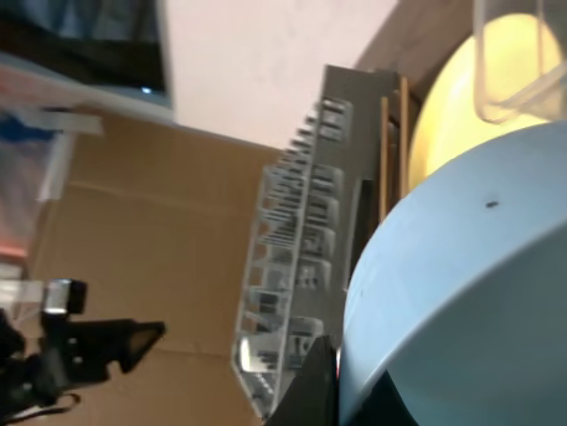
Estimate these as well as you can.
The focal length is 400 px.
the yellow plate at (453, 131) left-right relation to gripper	Right.
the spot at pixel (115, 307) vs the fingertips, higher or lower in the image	Higher.
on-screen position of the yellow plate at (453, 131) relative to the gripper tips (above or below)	Above.
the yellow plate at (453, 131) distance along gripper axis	307 millimetres.
